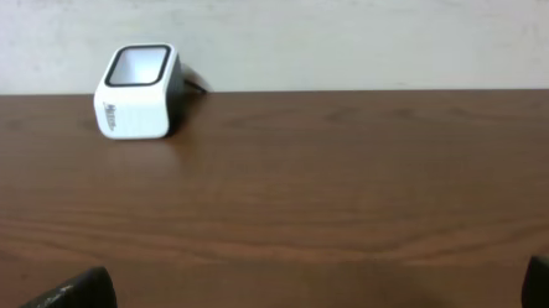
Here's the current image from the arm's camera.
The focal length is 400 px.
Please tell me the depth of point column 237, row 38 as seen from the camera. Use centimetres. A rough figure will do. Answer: 58
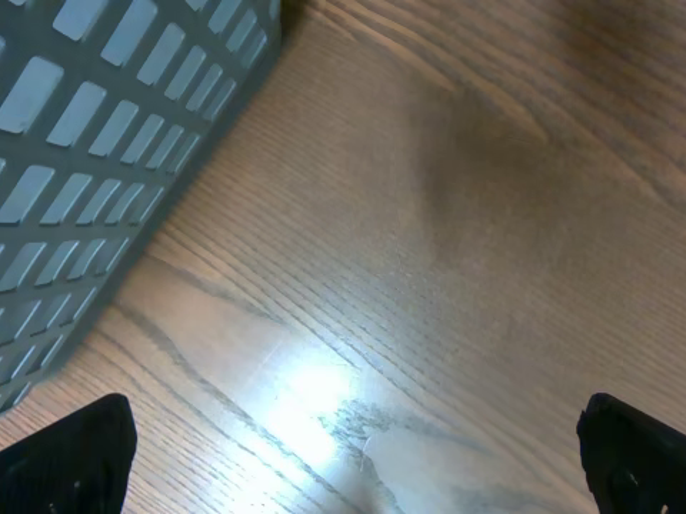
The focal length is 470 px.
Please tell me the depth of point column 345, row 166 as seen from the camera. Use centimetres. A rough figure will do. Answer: 30
